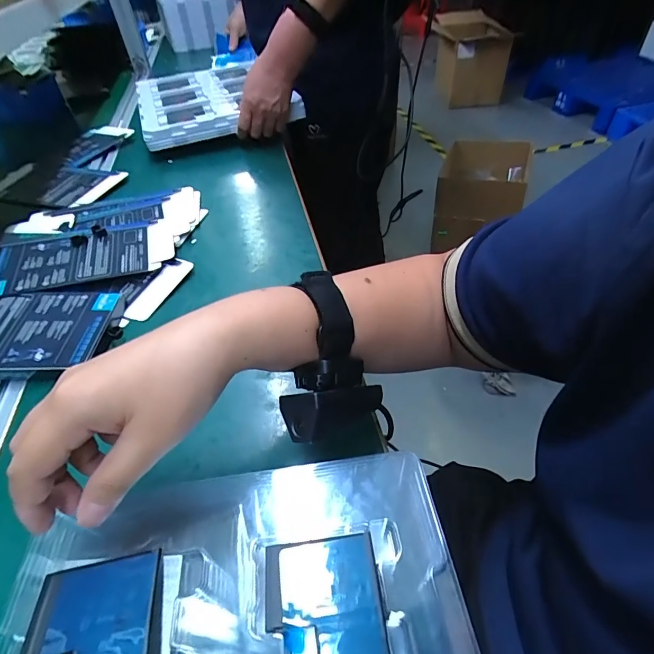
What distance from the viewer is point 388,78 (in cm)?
68.8

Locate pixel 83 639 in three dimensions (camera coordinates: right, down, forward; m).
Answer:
(-0.115, 0.147, 0.184)

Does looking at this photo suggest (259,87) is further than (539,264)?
Yes

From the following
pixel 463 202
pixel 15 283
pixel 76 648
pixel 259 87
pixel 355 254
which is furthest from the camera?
pixel 463 202

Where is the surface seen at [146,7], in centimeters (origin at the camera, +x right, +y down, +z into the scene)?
(-80.2, -141.9, 173.1)

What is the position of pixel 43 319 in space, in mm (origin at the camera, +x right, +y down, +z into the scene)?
(-277, -7, 382)

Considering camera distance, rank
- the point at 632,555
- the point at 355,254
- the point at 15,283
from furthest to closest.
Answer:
1. the point at 355,254
2. the point at 15,283
3. the point at 632,555

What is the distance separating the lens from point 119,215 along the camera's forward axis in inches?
20.42

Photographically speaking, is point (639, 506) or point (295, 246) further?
point (295, 246)

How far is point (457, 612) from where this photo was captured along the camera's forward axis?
0.657 ft

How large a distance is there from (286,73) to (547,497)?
2.154 feet

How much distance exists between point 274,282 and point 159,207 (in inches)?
8.06

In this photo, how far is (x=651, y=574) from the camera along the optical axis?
13.7cm

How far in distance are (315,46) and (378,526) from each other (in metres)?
0.658

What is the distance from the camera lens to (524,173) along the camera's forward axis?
164.0 centimetres

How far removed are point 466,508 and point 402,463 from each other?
20.4 centimetres

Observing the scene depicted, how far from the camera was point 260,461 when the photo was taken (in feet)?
1.005

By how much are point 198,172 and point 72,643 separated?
68.5 centimetres

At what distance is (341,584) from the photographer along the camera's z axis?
0.670 ft

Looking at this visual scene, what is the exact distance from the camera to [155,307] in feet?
1.387

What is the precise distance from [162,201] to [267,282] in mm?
208

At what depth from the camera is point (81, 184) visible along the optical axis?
612 mm

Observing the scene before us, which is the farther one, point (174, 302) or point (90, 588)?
point (174, 302)
